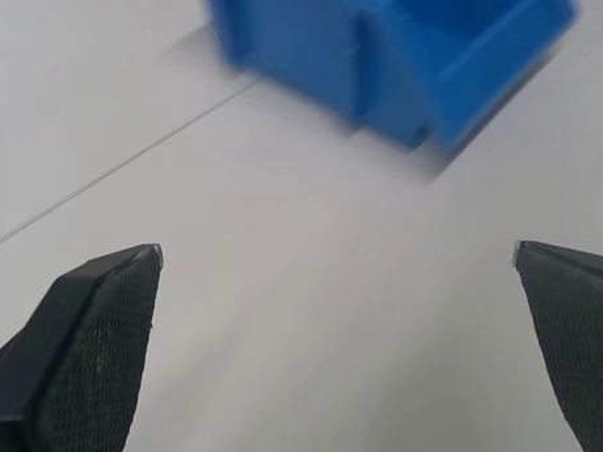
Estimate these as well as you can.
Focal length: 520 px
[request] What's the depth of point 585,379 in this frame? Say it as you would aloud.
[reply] eight centimetres
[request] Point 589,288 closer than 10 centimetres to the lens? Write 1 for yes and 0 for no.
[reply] 1
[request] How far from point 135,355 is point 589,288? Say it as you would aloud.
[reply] seven centimetres
